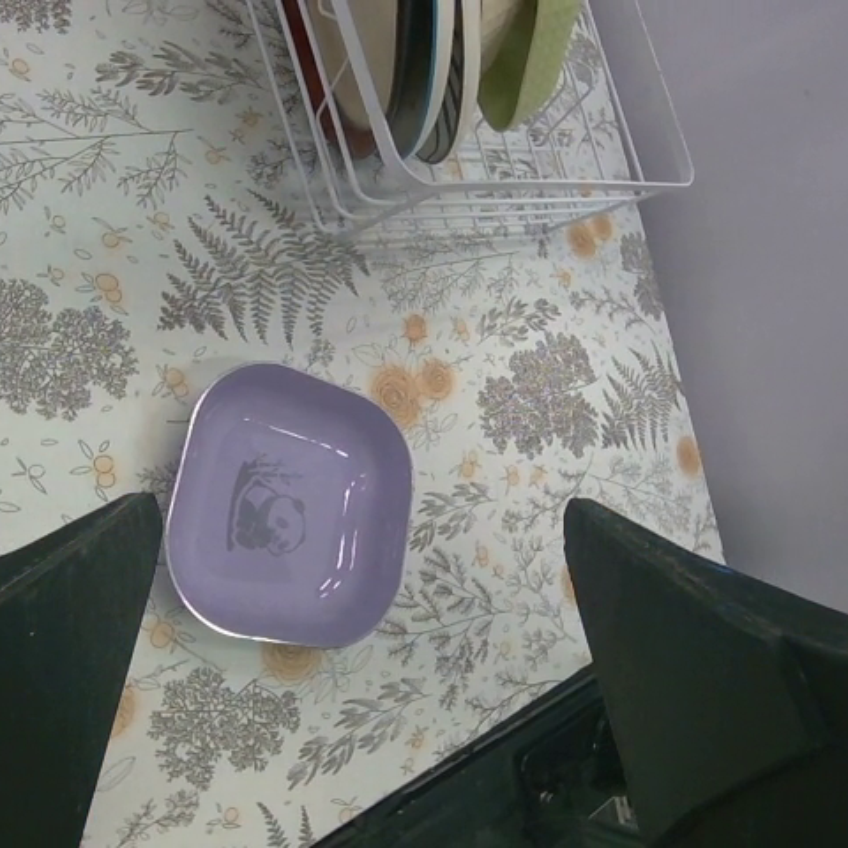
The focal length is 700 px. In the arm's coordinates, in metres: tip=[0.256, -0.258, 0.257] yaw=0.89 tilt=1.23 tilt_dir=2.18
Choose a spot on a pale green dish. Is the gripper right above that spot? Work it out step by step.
Pale green dish: at (518, 83)
Where the gripper would land: (58, 565)
Offset right in the image ≈ 0.179 m
Offset up in the image ≈ 0.268 m
Image right, in the arm's axes = (cos(yaw), sin(yaw)) = (cos(0.89), sin(0.89)) = (0.629, 0.777)
Image up, in the arm's axes = (-sin(yaw), cos(yaw)) = (-0.777, 0.629)
Move = offset right × image right + offset up × image up = 0.179 × (0.629, 0.777) + 0.268 × (-0.777, 0.629) = (-0.096, 0.308) m
New position = tip + move = (0.256, -0.258) + (-0.096, 0.308) = (0.160, 0.050) m
Distance to move = √((-0.096)² + 0.308²) = 0.323 m
Lined up (within 0.02 m)? 0.323 ≥ 0.02, so no
